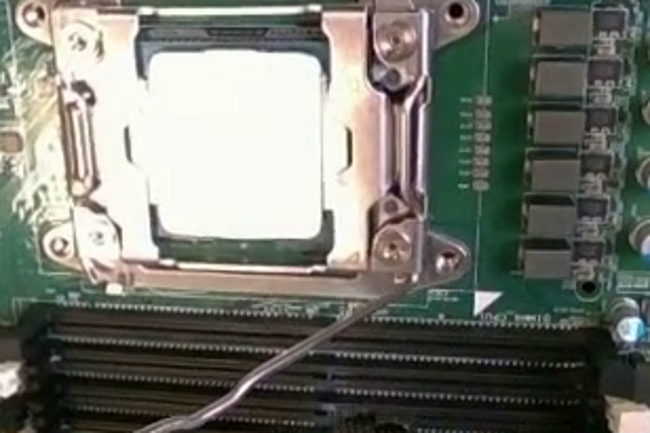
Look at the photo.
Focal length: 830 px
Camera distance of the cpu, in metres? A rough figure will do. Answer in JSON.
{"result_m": 0.18}

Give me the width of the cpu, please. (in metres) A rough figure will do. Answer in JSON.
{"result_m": 0.04}

